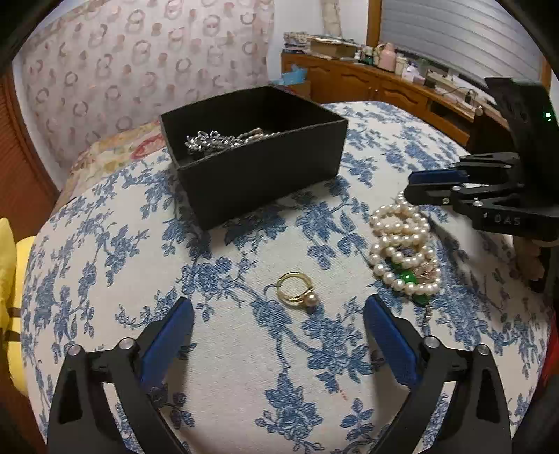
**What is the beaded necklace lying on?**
The floral-patterned tablecloth.

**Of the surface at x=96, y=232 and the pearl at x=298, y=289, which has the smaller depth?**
the pearl at x=298, y=289

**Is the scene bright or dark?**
Bright and well lit.

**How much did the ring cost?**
Can't tell from the photo.

